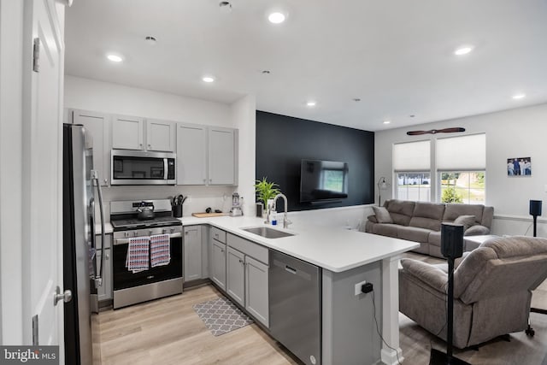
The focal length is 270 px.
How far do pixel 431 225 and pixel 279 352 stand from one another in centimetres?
468

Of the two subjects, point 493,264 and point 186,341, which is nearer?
point 493,264

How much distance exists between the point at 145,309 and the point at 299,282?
2046mm

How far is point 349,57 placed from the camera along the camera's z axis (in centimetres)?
289

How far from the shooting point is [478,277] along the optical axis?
203cm

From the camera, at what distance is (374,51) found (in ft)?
9.04

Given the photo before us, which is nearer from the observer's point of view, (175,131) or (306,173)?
(175,131)

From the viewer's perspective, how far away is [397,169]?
682 centimetres

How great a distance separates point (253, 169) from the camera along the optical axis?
4.11 metres

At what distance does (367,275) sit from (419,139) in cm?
536

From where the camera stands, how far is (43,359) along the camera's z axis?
0.85 m

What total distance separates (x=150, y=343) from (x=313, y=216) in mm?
4023

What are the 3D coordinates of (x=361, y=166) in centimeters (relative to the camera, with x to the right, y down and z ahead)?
(228, -42, 702)

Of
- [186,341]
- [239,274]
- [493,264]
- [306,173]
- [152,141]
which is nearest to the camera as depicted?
[493,264]

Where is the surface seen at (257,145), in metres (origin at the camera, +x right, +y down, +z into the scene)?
(-0.30, -0.69, 5.05)

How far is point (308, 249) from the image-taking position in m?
2.17

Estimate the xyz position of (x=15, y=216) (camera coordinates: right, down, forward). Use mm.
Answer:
(-645, 86, 675)

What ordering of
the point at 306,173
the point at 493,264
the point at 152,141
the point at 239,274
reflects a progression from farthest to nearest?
the point at 306,173
the point at 152,141
the point at 239,274
the point at 493,264

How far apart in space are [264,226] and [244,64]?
1899 mm

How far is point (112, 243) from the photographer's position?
303cm

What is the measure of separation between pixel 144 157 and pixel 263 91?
1895 mm

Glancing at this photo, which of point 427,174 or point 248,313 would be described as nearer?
point 248,313

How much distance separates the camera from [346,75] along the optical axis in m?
3.40
